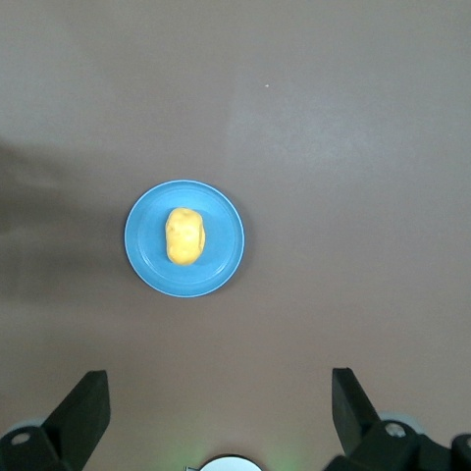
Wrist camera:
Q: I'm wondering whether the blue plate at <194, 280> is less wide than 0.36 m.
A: yes
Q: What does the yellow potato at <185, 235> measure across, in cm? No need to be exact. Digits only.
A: 6
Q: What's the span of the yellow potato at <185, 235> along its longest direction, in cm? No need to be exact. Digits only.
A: 9
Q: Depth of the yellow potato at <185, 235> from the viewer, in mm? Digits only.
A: 599
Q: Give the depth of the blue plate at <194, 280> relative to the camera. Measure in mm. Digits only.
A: 659
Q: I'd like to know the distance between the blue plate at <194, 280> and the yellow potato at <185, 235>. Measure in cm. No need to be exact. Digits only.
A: 10
